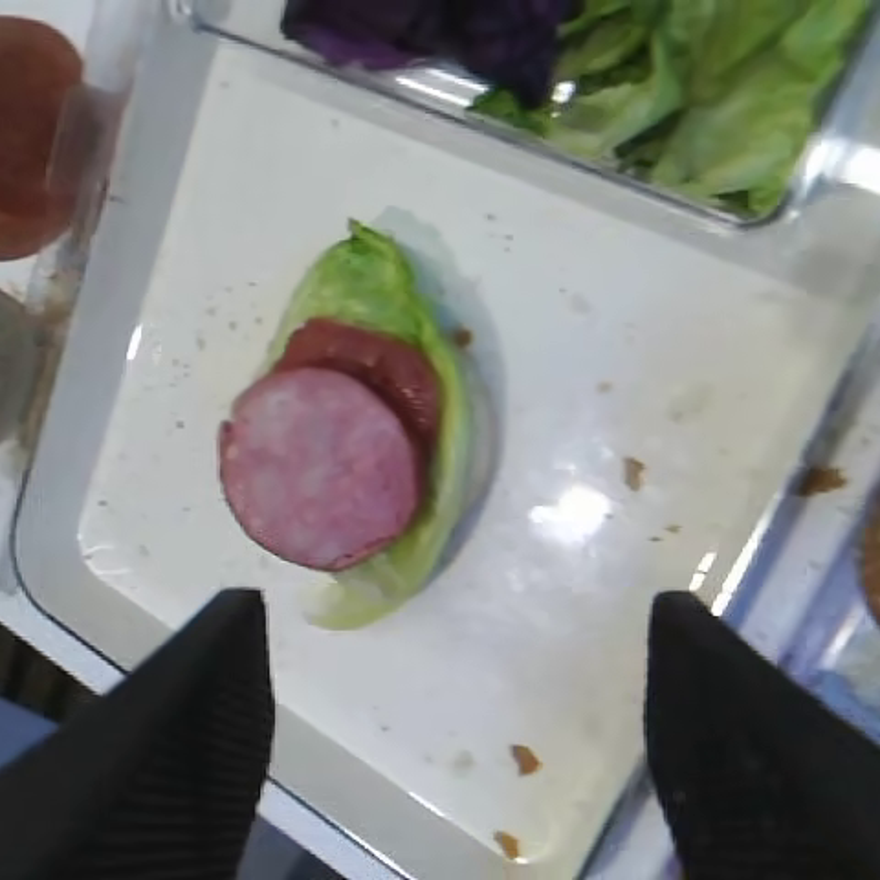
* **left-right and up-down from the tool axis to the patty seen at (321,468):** left: 4.0 centimeters; down: 4.7 centimeters
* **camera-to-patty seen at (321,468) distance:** 27.1 centimeters
